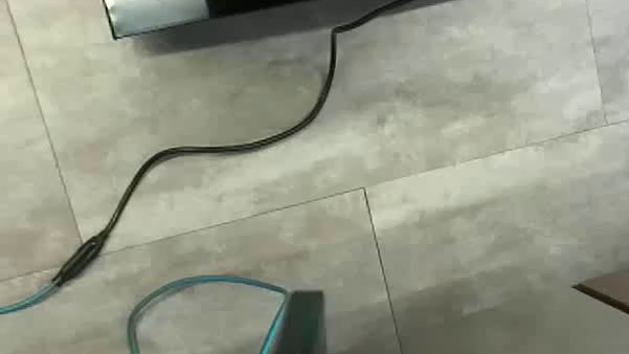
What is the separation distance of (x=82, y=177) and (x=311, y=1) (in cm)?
45.3

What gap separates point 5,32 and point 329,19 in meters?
0.484

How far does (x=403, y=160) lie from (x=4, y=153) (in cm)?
61.9

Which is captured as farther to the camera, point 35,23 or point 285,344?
point 35,23

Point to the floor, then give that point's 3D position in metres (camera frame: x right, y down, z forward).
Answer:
[490, 203], at (0.296, 0.045, 1.270)

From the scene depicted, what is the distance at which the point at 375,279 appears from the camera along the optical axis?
49.87 inches

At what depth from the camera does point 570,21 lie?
1263mm

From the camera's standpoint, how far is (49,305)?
126.8 centimetres

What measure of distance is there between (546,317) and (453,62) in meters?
0.441

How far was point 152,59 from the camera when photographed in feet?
4.036

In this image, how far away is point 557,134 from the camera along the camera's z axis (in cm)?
127.4

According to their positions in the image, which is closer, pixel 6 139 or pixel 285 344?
pixel 285 344

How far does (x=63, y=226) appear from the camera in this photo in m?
1.254

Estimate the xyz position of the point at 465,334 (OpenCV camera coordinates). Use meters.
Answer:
(0.222, 0.232, 1.105)

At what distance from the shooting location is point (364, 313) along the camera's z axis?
1269 millimetres

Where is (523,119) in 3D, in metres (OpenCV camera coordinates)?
(0.351, -0.096, 1.267)

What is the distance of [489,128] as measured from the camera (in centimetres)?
126.3
